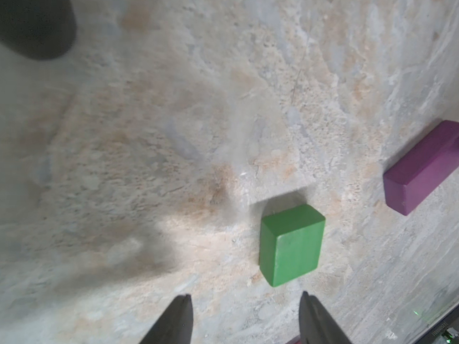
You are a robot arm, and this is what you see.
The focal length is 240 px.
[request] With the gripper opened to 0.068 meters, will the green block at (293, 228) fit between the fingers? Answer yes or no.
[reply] yes
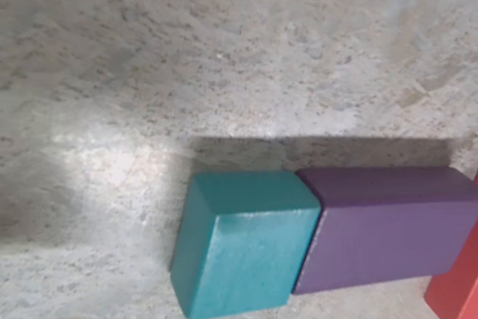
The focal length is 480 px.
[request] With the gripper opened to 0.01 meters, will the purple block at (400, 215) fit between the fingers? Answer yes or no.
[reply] no
